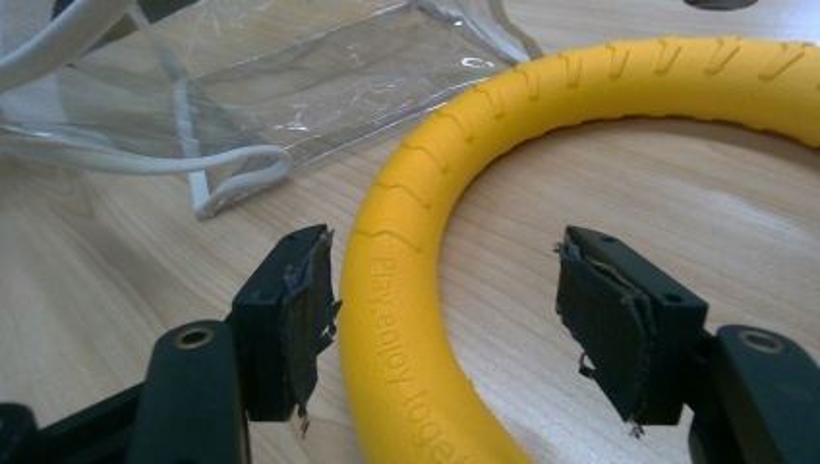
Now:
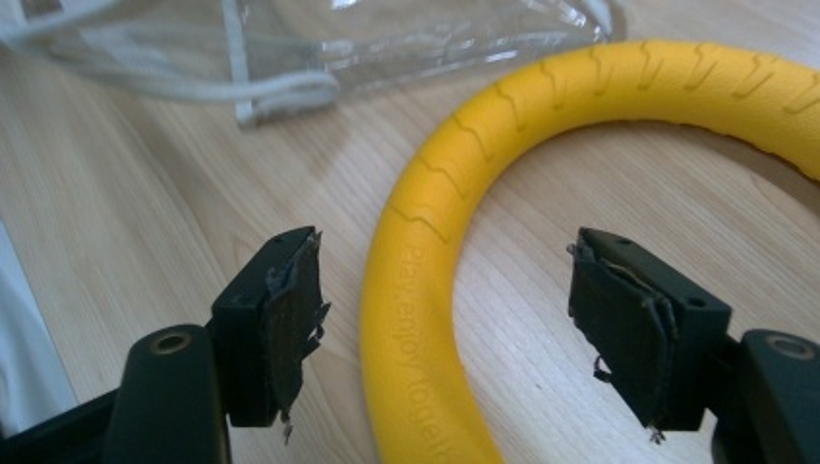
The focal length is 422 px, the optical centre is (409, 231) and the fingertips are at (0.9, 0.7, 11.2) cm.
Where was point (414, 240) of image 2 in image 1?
[383, 253]
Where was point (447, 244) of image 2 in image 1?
[420, 252]
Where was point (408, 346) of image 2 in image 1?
[396, 359]
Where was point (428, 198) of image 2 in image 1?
[389, 212]
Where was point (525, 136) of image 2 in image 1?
[475, 147]
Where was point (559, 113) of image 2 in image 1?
[502, 121]
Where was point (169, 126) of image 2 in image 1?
[127, 234]
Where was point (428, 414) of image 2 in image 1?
[435, 430]
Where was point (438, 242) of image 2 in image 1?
[409, 251]
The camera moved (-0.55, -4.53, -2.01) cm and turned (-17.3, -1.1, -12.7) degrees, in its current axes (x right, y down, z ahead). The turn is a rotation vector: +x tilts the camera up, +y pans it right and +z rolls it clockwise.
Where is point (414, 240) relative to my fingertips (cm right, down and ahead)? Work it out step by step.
Same point in image 1: (383, 253)
Lens distortion: small
Without the rotation = (383, 253) rotated by (17.3, 1.1, 12.7) degrees = (401, 119)
Parallax in y = 119 - 240 = -121 px
Pixels from centre = 119 - 231 = -112 px
Depth = (focal length * move down - pixels from centre * move ahead) / parallax = (422 * (-4.53) - (-112) * (-2.01)) / (-121) = (-1911.66 - 225.12) / (-121) = -2136.78 / (-121) = 17.7 cm
Right of the camera = (x - centre x) * depth / focal length = (414 - 409) * 17.7 / 422 = 0.2 cm
Down from the camera = (y - centre y) * depth / focal length = (240 - 231) * 17.7 / 422 = 0.4 cm
Offset = (right, down, depth) - fingertips = (0.2, 0.4, 17.7) - (0.9, 0.7, 11.2) = (-0.7, -0.3, 6.5) cm
Between the fingers? no
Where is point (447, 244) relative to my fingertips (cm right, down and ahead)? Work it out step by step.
Same point in image 1: (420, 252)
Lens distortion: small
Without the rotation = (420, 252) rotated by (17.3, 1.1, 12.7) degrees = (438, 126)
Parallax in y = 126 - 244 = -118 px
Pixels from centre = 126 - 231 = -105 px
Depth = (focal length * move down - pixels from centre * move ahead) / parallax = (422 * (-4.53) - (-105) * (-2.01)) / (-118) = (-1911.66 - 211.05) / (-118) = -2122.71 / (-118) = 18.0 cm
Right of the camera = (x - centre x) * depth / focal length = (447 - 409) * 18.0 / 422 = 1.6 cm
Down from the camera = (y - centre y) * depth / focal length = (244 - 231) * 18.0 / 422 = 0.6 cm
Offset = (right, down, depth) - fingertips = (1.6, 0.6, 18.0) - (0.9, 0.7, 11.2) = (0.7, -0.1, 6.8) cm
Between the fingers? no
